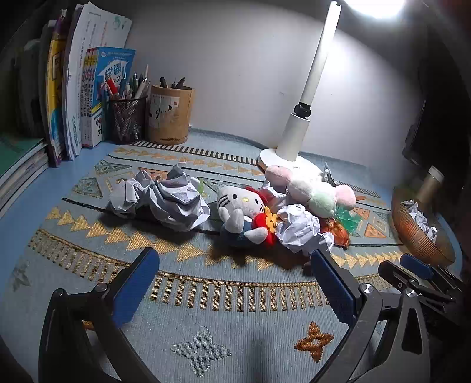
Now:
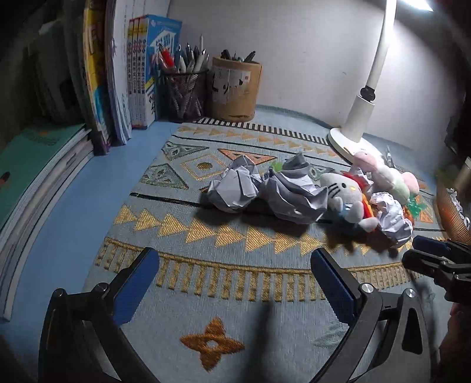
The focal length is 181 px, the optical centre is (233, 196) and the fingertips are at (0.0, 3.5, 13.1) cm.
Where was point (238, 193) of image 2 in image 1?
[123, 199]
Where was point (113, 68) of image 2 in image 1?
[66, 94]
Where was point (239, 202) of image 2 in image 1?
[123, 207]
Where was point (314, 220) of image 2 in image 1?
[188, 227]
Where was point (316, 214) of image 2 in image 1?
[188, 221]
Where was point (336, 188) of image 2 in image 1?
[226, 199]
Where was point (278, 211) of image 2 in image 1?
[159, 218]
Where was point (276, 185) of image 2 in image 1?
[153, 193]
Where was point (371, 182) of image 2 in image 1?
[280, 195]
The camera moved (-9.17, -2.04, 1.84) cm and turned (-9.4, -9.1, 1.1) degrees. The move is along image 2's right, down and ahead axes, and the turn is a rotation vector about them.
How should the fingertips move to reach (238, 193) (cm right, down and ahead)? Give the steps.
Same point in image 1: (123, 199)
Lens distortion: too large to triangulate
Depth by eye ~ 15.8 cm
Right of the camera = (x - centre x) * depth / focal length = (238 - 233) * 15.8 / 181 = 0.4 cm
Down from the camera = (y - centre y) * depth / focal length = (193 - 196) * 15.8 / 181 = -0.3 cm
From the fingertips = (right, down, depth) - fingertips = (0.4, -0.3, 15.8) - (0.0, 3.5, 13.1) = (0.4, -3.8, 2.7) cm
Between the fingers? no
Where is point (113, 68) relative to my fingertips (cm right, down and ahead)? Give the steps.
Same point in image 1: (66, 94)
Lens distortion: too large to triangulate
Depth by eye ~ 15.6 cm
Right of the camera ~ -16.1 cm
Down from the camera ~ -17.2 cm
From the fingertips = (right, down, depth) - fingertips = (-16.1, -17.2, 15.6) - (0.0, 3.5, 13.1) = (-16.1, -20.7, 2.5) cm
Between the fingers? no
